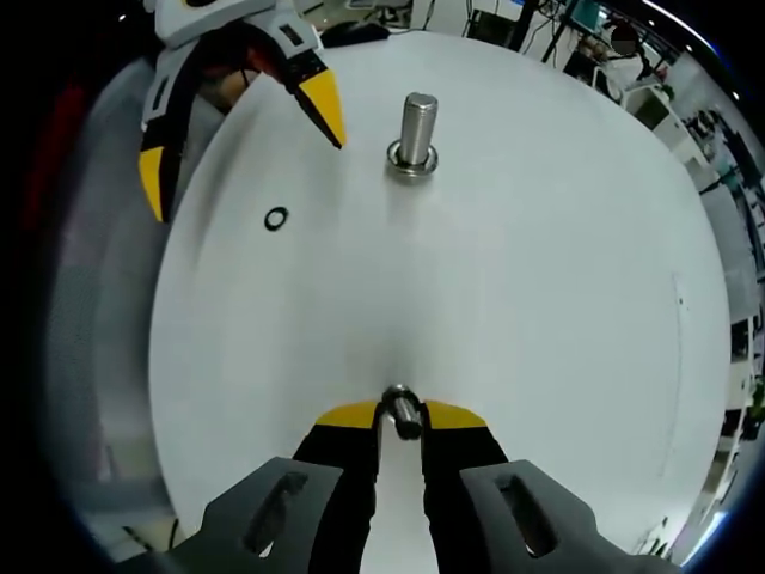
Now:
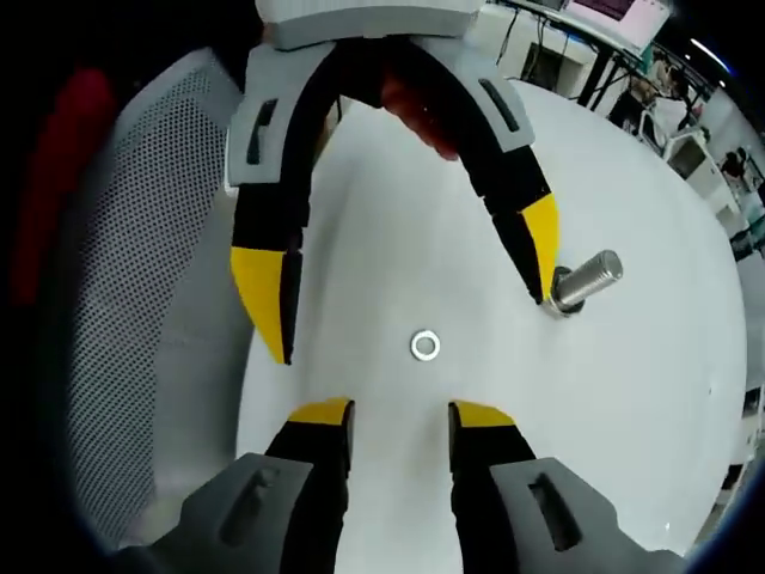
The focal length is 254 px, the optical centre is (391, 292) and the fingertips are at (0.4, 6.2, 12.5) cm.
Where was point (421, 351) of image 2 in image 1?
[273, 224]
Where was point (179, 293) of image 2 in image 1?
[121, 224]
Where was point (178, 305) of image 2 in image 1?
[120, 236]
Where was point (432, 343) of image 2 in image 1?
[282, 216]
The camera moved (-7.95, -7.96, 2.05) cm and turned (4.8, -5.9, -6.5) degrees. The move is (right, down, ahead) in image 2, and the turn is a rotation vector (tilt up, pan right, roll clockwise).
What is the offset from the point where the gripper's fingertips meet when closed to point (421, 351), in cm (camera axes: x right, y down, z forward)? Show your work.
In image 1: (273, 224)
Lens distortion: too large to triangulate
Depth by eye ≈ 15.4 cm
Right of the camera = (x - centre x) × depth / focal length = (421 - 391) × 15.4 / 254 = 1.8 cm
Down from the camera = (y - centre y) × depth / focal length = (351 - 292) × 15.4 / 254 = 3.6 cm
Offset = (right, down, depth) - fingertips = (1.8, 3.6, 15.4) - (0.4, 6.2, 12.5) = (1.4, -2.6, 2.9) cm
Would the fingertips close on that exact spot? no
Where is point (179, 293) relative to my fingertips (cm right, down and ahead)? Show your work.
In image 1: (121, 224)
Lens distortion: too large to triangulate
Depth by eye ≈ 13.7 cm
Right of the camera ≈ -15.4 cm
Down from the camera ≈ 0.1 cm
Offset = (right, down, depth) - fingertips = (-15.4, 0.1, 13.7) - (0.4, 6.2, 12.5) = (-15.8, -6.1, 1.2) cm
Would the fingertips close on that exact spot? no
